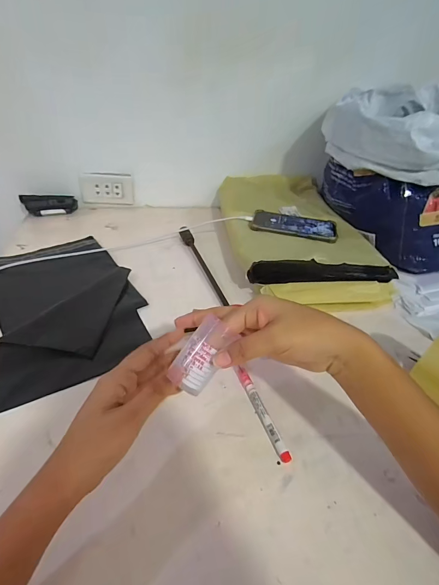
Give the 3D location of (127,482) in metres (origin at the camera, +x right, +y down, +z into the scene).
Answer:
(-0.088, 0.181, 0.293)

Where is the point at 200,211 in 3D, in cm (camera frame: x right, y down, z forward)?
(-5.1, -21.2, 80.0)

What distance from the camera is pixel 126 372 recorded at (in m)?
0.248

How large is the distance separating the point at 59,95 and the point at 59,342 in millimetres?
554

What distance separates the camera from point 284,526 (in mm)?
275

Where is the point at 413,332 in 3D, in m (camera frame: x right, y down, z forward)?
(0.315, 0.064, 0.500)

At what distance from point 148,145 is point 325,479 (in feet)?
2.418

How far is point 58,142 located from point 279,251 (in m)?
0.564

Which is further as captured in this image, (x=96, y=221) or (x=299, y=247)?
(x=96, y=221)

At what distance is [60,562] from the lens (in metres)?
0.244

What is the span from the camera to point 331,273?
512 mm

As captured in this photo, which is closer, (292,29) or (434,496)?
(434,496)

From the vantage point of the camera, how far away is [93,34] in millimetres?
608

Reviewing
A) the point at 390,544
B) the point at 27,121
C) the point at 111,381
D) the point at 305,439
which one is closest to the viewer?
the point at 111,381

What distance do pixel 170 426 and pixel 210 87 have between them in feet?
2.215

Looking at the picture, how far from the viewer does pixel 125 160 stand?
739 mm

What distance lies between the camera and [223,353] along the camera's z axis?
10.08 inches

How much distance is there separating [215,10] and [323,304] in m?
0.597

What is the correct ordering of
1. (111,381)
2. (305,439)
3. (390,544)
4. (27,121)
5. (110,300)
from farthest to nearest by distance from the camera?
(27,121) > (110,300) > (305,439) > (390,544) > (111,381)

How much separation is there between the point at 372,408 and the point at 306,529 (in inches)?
4.98

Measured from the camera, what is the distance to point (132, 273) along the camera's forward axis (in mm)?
564

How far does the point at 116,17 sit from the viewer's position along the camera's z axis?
60.1 cm

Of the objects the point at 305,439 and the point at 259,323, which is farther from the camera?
the point at 305,439
